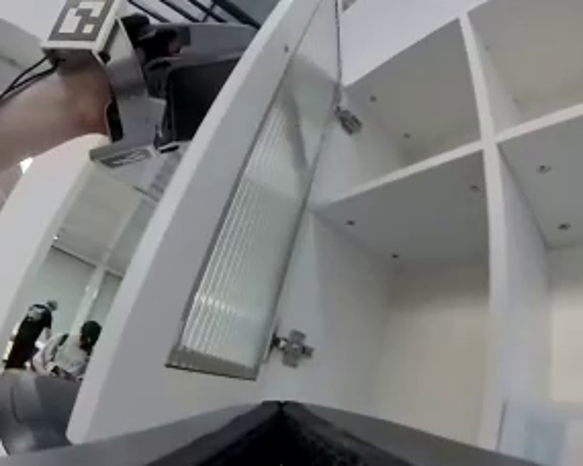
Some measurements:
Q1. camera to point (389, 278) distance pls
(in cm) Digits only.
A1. 58.3

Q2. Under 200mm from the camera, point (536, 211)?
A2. No.

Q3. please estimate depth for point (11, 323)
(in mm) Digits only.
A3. 973

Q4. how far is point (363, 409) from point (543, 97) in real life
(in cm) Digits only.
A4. 66.9

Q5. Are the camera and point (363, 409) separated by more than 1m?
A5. No.

